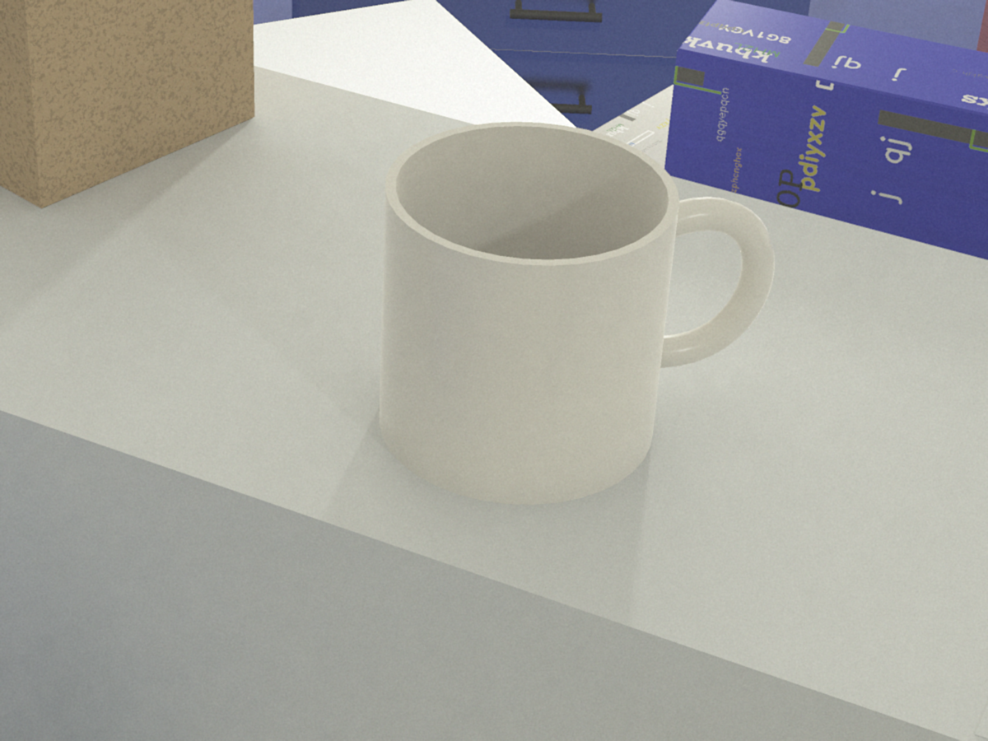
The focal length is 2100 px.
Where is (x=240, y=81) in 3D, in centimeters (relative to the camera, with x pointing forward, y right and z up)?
(78.2, -9.5, 10.8)

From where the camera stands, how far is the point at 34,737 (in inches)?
27.78

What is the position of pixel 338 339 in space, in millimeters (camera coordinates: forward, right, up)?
(673, -50, 10)

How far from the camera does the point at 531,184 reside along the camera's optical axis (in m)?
0.639

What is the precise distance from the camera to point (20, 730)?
70.7 cm

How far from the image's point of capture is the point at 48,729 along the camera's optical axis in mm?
700

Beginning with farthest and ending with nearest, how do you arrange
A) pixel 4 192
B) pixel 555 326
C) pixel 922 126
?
pixel 922 126 → pixel 4 192 → pixel 555 326

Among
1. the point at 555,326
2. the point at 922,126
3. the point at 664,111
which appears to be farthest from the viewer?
the point at 664,111

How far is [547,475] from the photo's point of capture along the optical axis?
60.1 cm

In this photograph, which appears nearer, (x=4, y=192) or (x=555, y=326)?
(x=555, y=326)

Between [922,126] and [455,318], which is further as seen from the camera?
[922,126]

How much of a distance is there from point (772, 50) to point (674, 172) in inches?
2.49

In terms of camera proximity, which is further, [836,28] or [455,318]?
[836,28]

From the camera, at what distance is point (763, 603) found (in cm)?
57.5

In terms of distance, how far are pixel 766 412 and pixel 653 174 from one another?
0.294ft

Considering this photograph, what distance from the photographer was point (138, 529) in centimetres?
63.1

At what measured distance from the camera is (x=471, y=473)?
603mm

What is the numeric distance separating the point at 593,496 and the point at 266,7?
9.486 ft

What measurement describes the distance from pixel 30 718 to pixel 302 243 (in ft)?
0.605

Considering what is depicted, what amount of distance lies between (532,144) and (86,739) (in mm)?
248

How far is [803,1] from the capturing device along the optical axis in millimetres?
2348

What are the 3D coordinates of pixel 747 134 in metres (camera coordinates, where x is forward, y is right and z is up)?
(0.825, 0.100, 0.093)

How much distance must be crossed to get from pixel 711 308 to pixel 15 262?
0.766 feet
